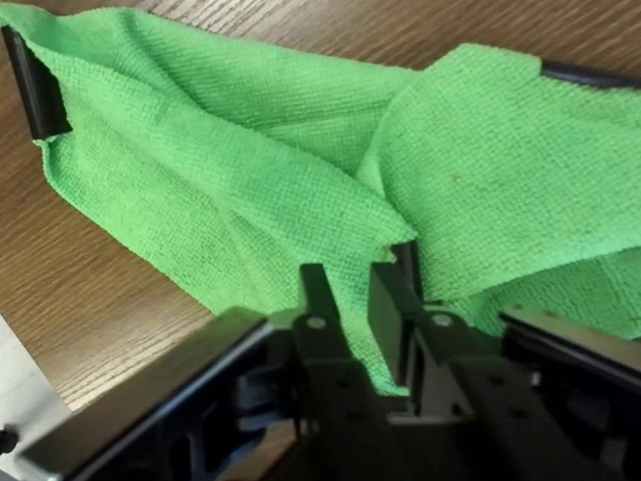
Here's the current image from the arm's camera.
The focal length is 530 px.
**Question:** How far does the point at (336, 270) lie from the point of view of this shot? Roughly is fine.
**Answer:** The point at (336, 270) sits about 20 centimeters away.

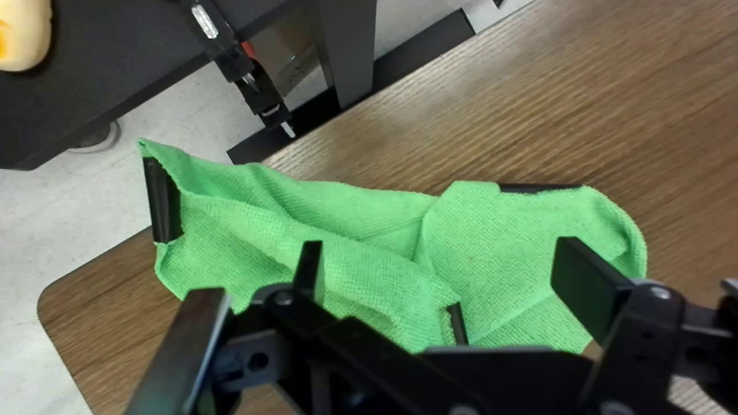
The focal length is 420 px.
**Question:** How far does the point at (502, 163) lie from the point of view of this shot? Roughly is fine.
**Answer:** The point at (502, 163) sits about 25 centimeters away.

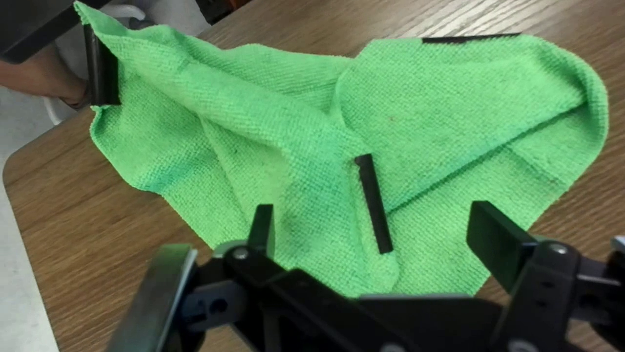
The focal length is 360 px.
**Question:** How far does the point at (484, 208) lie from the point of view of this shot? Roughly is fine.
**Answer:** The point at (484, 208) sits about 14 centimeters away.

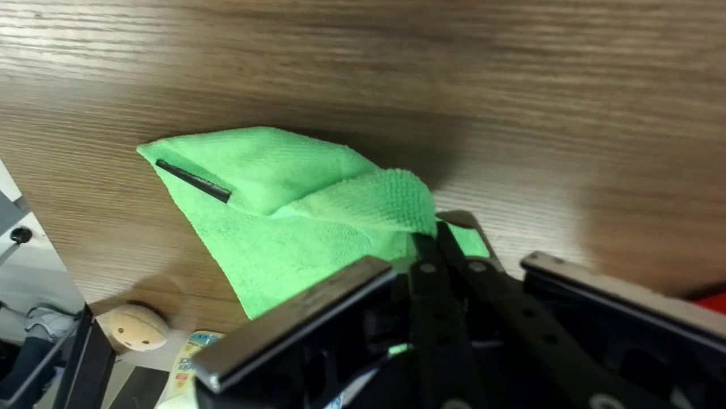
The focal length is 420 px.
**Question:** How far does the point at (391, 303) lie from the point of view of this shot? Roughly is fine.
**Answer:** The point at (391, 303) sits about 12 centimeters away.

